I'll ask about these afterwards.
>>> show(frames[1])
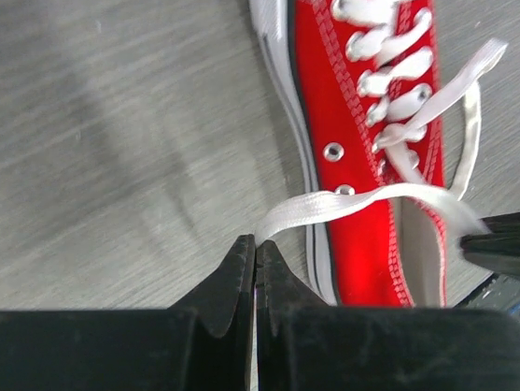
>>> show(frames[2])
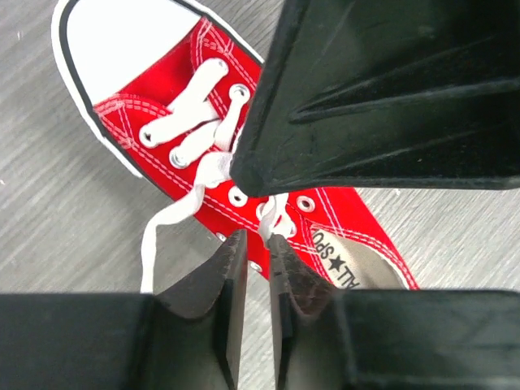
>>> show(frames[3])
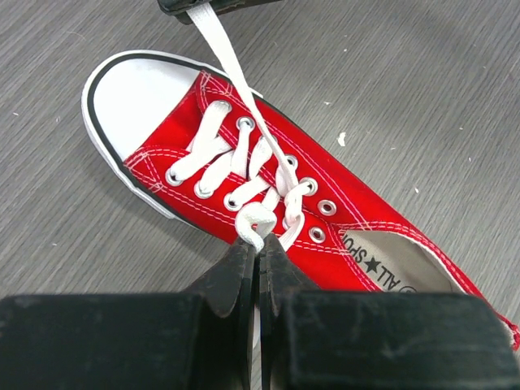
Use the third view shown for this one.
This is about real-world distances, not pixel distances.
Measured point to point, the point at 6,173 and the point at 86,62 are 8.6 cm apart.
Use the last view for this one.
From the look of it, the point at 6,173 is 21.1 cm from the camera.
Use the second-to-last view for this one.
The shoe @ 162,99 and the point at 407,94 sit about 12.1 cm from each other.
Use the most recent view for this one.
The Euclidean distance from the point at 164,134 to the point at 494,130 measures 23.7 cm.
